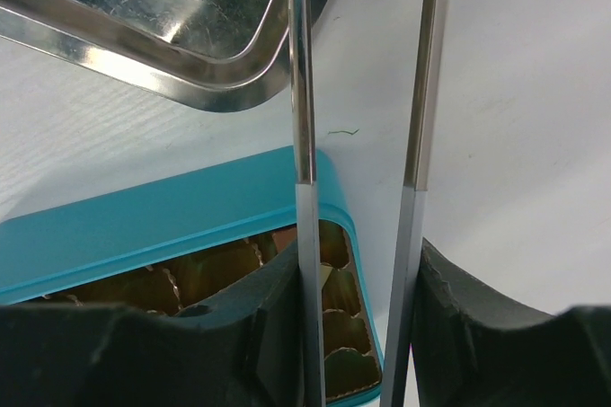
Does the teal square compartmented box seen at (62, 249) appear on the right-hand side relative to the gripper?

nope

